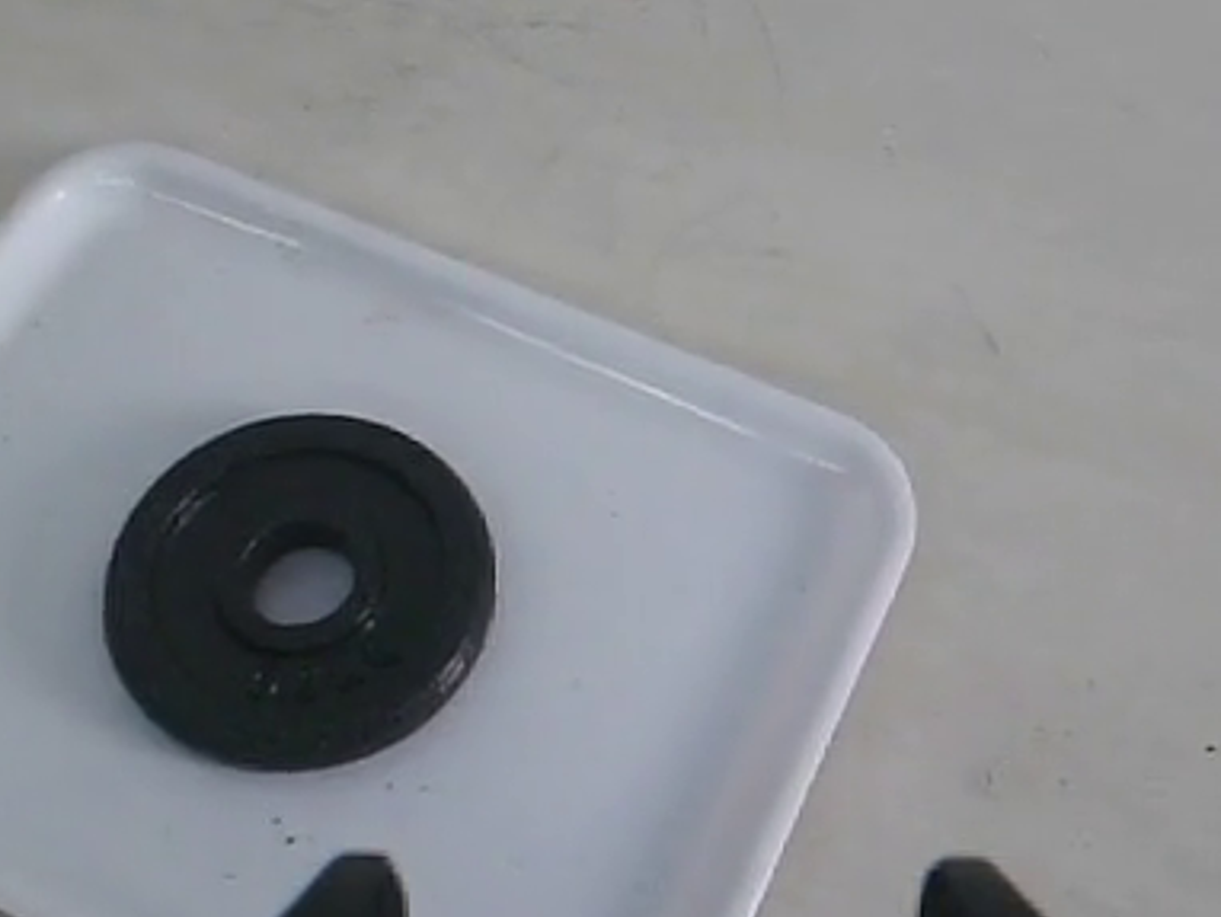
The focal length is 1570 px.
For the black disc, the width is 9.0 centimetres.
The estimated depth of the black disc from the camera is 36.1 centimetres.
